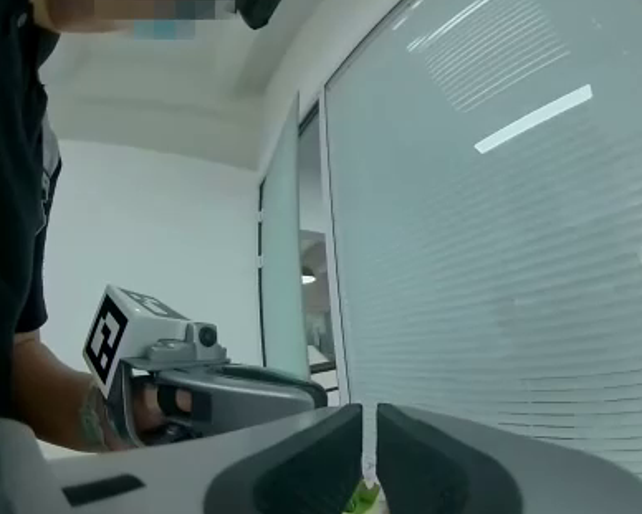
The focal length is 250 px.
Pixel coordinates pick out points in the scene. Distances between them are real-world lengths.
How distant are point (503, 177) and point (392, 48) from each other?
0.699 meters

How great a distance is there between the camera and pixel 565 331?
11.01 inches

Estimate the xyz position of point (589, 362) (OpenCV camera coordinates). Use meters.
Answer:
(0.415, 0.162, 0.233)

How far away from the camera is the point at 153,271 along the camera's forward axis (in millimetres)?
1494

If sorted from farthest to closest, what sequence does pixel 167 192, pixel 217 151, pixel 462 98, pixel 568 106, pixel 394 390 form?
pixel 217 151, pixel 167 192, pixel 394 390, pixel 462 98, pixel 568 106

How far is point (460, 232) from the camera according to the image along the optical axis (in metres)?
0.487

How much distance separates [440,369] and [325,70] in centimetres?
143.2

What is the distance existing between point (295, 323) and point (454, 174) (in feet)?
2.261

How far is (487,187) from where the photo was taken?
1.436 feet

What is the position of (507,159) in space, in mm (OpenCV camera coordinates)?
(361, -206, 401)

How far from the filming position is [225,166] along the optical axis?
1901 millimetres

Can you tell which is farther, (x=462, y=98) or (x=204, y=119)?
(x=204, y=119)

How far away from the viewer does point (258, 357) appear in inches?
61.38

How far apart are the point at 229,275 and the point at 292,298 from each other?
0.880 metres

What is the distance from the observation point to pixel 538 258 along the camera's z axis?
33.7 cm

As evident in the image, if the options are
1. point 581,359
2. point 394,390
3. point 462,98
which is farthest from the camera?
point 394,390

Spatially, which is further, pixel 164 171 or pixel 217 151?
pixel 217 151

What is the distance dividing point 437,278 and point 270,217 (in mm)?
1116

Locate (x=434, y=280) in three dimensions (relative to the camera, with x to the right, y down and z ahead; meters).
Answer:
(0.260, 0.052, 0.534)

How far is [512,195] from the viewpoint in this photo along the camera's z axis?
389mm

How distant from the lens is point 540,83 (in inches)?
13.00

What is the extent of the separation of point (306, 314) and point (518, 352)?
0.615 meters

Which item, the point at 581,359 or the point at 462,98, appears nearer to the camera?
the point at 581,359
